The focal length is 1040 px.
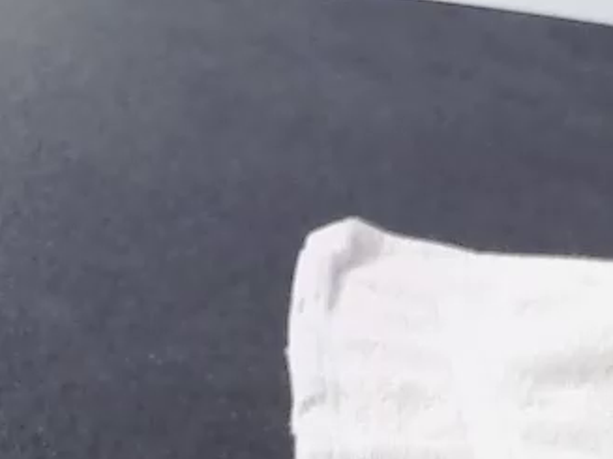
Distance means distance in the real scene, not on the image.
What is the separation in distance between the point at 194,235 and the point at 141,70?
208mm

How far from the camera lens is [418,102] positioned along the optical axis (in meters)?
0.683

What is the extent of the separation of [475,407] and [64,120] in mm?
315

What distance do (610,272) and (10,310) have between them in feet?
0.992

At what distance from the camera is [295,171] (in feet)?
1.894

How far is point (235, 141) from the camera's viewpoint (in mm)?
603

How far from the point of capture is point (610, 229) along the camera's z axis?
1.854 feet

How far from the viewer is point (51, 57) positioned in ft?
2.247

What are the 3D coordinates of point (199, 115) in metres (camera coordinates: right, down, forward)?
(-0.065, -0.070, 0.627)

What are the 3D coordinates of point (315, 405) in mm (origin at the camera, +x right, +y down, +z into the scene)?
(4, 70, 408)

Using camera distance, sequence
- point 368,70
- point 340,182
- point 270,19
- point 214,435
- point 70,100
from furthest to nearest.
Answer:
point 270,19
point 368,70
point 70,100
point 340,182
point 214,435

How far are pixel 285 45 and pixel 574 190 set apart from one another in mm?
253

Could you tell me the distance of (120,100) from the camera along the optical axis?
63.6 cm

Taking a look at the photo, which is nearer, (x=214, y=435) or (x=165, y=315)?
(x=214, y=435)

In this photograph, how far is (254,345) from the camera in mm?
438

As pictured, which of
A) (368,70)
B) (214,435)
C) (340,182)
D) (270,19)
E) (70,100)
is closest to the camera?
(214,435)

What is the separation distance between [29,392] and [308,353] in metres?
0.119

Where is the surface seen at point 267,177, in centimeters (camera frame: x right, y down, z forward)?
(-2.1, -2.9, 56.8)

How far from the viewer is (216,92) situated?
0.659 meters

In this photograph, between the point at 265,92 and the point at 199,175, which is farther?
the point at 265,92

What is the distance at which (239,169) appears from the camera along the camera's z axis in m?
0.573

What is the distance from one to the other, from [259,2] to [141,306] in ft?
1.421

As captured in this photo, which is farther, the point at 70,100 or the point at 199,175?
the point at 70,100
